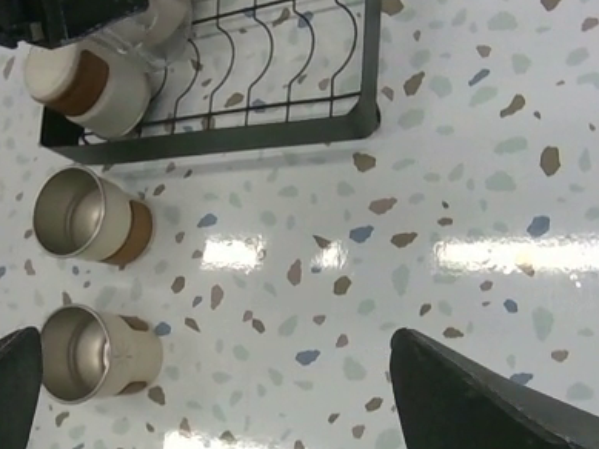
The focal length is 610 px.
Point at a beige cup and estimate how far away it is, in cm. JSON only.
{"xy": [113, 348], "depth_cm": 46.0}
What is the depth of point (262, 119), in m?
0.514
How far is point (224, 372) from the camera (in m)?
0.499
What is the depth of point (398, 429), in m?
0.430
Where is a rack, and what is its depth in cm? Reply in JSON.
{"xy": [277, 69], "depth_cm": 51.3}
